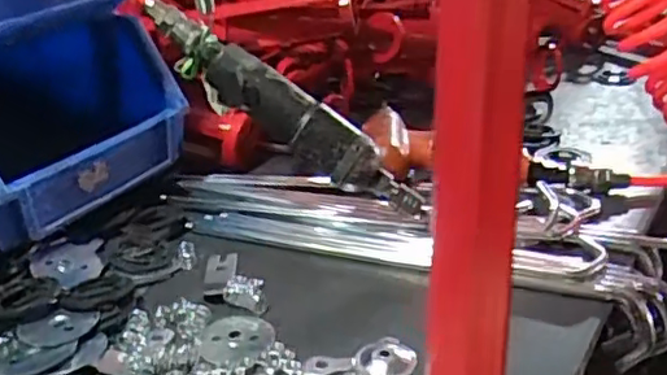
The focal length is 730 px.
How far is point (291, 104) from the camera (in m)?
0.501
